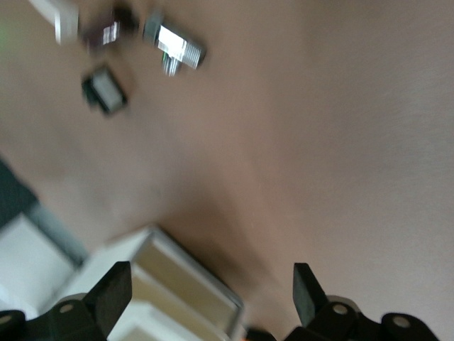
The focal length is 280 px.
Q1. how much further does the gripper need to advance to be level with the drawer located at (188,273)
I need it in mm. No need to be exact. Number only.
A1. 388

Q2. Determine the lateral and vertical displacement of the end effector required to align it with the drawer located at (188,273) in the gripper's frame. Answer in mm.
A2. left by 75 / down by 179

